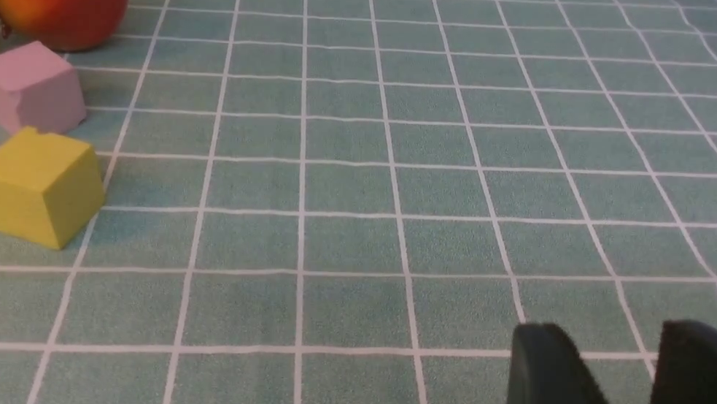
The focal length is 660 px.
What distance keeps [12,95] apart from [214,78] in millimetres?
116

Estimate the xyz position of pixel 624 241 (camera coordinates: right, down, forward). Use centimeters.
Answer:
(12.9, 1.9, 32.4)

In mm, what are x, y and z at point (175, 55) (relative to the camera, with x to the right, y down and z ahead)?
(-114, -91, 412)

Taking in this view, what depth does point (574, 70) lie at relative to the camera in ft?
1.434

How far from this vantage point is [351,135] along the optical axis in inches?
14.49

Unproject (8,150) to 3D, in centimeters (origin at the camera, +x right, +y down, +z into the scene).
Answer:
(-14.9, -2.2, 28.2)

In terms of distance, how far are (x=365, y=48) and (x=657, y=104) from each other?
0.186 meters

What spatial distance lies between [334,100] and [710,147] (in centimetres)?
21.9

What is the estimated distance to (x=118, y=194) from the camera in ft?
1.043

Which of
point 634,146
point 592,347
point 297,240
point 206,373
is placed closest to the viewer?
point 206,373

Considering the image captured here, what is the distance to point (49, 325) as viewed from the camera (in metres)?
0.261

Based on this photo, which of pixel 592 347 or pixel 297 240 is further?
pixel 297 240

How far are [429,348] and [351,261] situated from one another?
55 millimetres

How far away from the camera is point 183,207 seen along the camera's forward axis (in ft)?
1.035

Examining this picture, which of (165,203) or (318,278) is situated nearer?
(318,278)

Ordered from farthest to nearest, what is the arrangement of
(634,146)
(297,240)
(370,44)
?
(370,44) → (634,146) → (297,240)

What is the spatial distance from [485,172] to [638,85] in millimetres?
148

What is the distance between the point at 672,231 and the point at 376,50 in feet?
0.697

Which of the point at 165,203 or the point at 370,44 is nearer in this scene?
the point at 165,203

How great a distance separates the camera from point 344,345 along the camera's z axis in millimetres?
265

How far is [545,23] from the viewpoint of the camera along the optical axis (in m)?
0.481

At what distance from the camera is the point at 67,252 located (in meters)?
0.289

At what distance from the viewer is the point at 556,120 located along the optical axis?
0.394 metres
